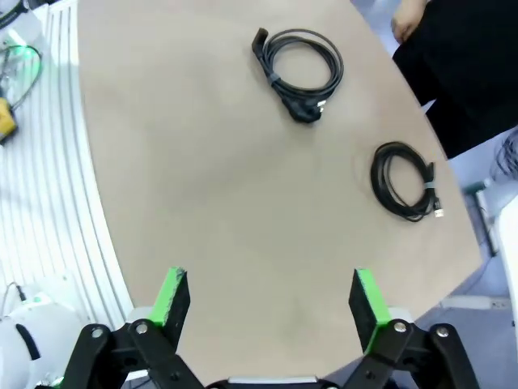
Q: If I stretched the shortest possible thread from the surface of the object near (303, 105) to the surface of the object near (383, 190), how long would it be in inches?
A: approximately 4.3 inches
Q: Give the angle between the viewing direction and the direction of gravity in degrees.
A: approximately 16°
